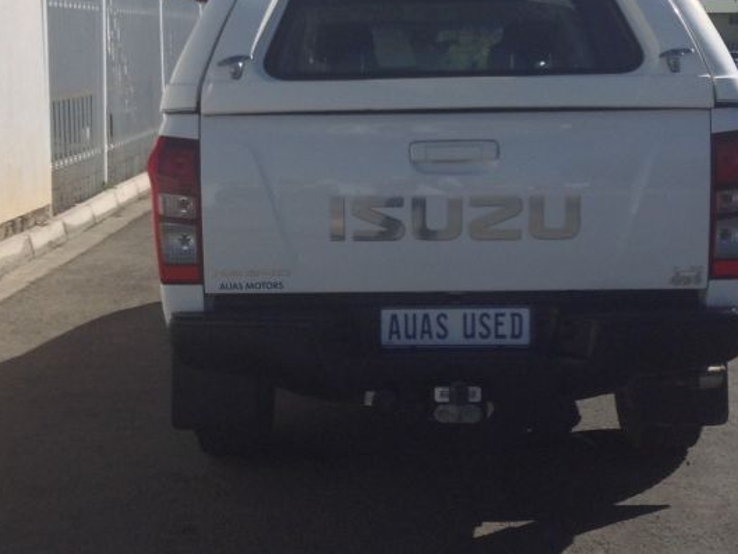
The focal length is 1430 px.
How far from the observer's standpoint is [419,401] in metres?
4.53

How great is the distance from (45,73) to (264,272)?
792cm

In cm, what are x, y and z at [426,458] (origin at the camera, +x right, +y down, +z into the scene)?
(23, 71, 561)

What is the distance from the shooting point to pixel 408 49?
16.8 ft

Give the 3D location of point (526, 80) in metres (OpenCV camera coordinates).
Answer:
(0.48, -0.60, 4.29)

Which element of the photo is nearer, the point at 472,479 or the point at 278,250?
the point at 278,250

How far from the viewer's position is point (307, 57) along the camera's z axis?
4.98 m

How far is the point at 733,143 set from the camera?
428 centimetres

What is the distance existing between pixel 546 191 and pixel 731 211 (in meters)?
0.58

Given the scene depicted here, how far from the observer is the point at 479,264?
4.35 meters

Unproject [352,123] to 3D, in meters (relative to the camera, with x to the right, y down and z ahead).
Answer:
(-0.05, -0.46, 4.30)

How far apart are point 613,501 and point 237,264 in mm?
1643

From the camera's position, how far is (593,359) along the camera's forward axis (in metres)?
4.35

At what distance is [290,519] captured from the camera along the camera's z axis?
4.86m

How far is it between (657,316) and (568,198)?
451 mm

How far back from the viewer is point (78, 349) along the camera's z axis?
761cm

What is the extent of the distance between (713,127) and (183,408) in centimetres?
202

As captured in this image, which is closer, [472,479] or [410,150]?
[410,150]

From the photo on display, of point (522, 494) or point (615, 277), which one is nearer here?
point (615, 277)

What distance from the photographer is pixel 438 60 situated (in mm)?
5183

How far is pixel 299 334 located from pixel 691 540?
1.45 metres
